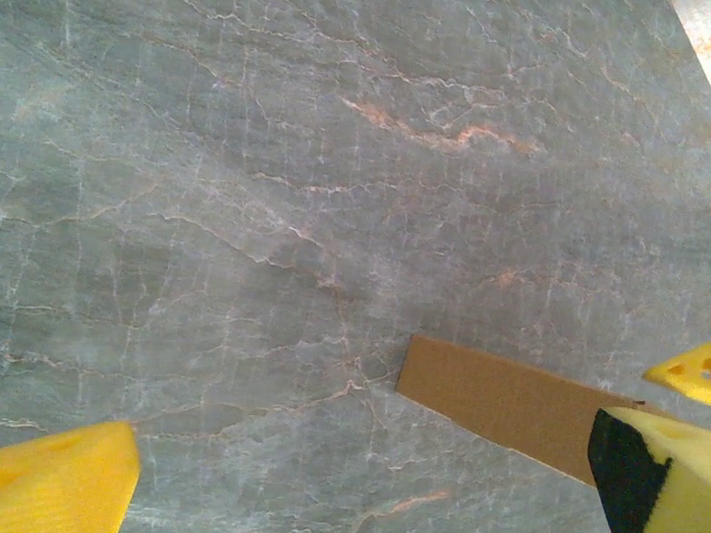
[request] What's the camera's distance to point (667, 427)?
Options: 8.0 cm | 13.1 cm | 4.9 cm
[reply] 8.0 cm
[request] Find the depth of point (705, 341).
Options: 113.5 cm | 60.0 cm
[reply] 60.0 cm
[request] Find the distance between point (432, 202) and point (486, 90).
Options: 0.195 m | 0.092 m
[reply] 0.092 m
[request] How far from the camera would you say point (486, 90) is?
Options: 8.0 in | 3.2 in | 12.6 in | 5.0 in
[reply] 12.6 in
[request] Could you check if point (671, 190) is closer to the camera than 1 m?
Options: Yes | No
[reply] Yes
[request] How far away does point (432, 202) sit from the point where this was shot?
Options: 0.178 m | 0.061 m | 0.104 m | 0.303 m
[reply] 0.303 m
